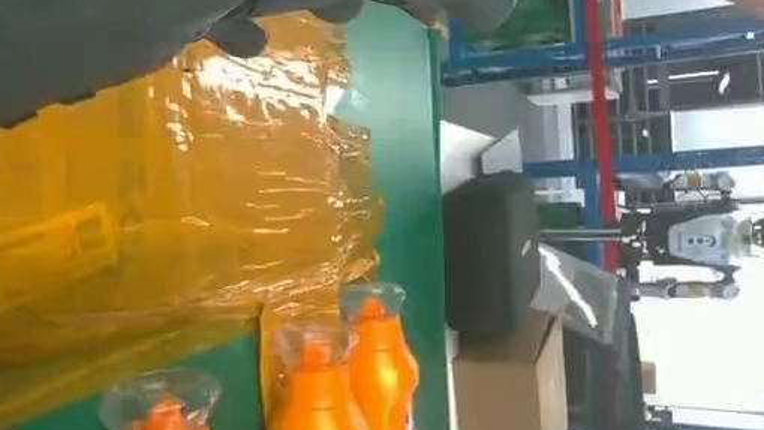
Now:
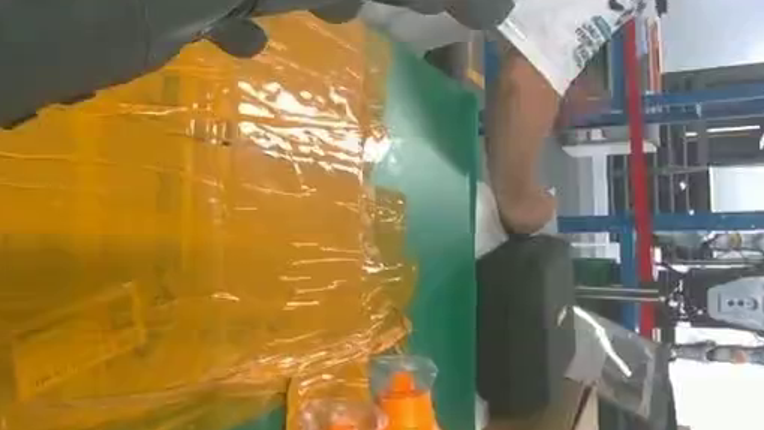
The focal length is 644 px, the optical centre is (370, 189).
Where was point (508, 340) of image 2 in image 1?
[475, 273]
